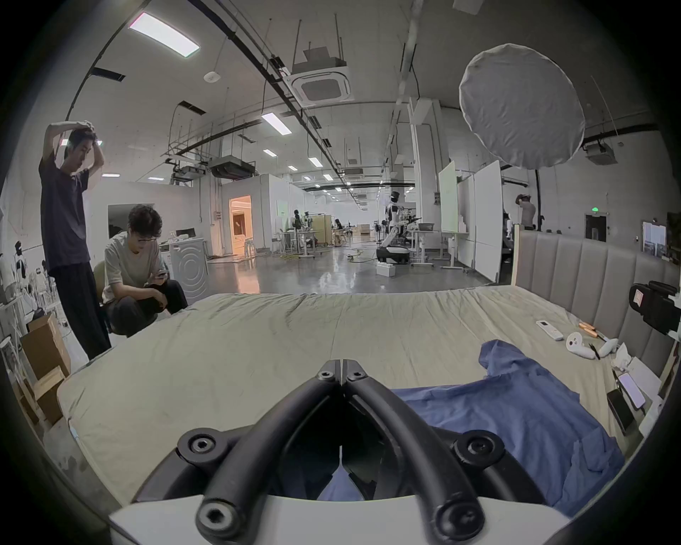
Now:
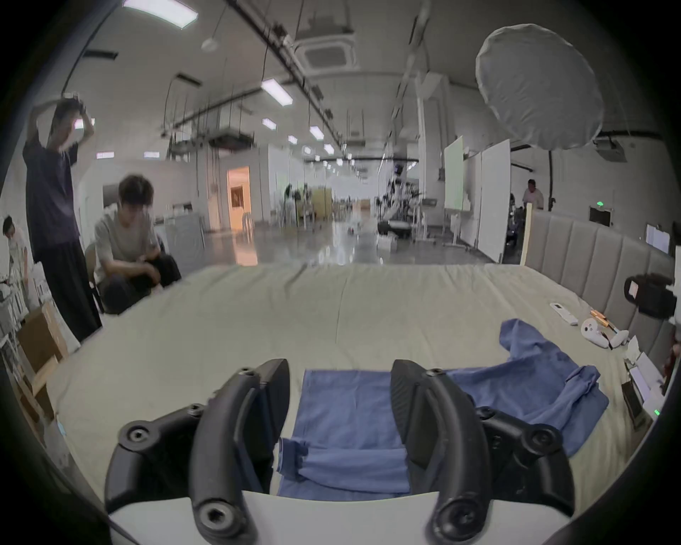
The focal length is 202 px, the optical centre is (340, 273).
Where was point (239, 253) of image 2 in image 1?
[241, 278]
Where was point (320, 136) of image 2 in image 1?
[319, 164]
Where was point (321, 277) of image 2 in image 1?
[319, 306]
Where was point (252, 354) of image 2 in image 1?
[257, 377]
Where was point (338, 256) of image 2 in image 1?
[339, 281]
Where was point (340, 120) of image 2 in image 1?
[337, 148]
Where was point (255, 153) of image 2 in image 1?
[257, 181]
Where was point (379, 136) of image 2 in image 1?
[376, 163]
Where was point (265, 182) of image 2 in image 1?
[267, 209]
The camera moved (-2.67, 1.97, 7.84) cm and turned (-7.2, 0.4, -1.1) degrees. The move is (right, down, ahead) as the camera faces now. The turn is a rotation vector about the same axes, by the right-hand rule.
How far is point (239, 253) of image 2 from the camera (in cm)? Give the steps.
Same point in image 1: (241, 278)
Lens distortion: too large to triangulate
Depth ~ 356.3 cm
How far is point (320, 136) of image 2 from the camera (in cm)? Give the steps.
Same point in image 1: (319, 164)
Lens distortion: too large to triangulate
Depth ~ 611.2 cm
